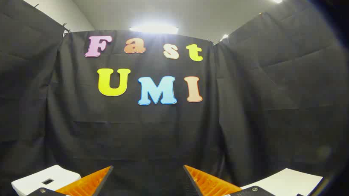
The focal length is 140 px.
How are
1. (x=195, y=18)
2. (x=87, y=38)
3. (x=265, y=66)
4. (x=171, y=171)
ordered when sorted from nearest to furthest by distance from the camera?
(x=265, y=66), (x=171, y=171), (x=87, y=38), (x=195, y=18)

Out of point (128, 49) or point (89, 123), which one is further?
point (128, 49)

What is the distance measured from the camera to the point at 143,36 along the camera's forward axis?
5.052 ft

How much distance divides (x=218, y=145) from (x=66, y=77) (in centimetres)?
160.6

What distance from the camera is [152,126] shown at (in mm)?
1198

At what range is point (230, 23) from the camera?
8.817 feet

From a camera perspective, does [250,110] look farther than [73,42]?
No

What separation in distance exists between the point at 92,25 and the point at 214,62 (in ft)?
11.184

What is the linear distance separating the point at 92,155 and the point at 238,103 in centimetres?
137.4

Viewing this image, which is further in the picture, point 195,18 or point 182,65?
point 195,18

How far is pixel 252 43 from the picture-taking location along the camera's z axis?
3.630 ft

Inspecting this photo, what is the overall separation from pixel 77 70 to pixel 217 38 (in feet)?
11.304

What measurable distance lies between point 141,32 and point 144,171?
1766 mm

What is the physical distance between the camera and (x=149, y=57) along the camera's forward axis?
145.5 centimetres

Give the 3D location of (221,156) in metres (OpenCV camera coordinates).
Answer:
(0.439, 0.569, 1.085)

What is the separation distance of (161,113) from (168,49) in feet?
2.842

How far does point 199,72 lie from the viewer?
1.517m

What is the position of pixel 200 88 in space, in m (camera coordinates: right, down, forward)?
(0.271, -0.112, 1.444)

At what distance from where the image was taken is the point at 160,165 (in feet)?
3.624

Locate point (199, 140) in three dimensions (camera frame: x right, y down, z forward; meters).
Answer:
(0.244, 0.459, 1.262)

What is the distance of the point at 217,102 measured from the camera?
4.422 ft

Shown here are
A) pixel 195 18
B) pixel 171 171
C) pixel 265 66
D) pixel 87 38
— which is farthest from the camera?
pixel 195 18

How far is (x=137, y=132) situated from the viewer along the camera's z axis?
1.145 meters
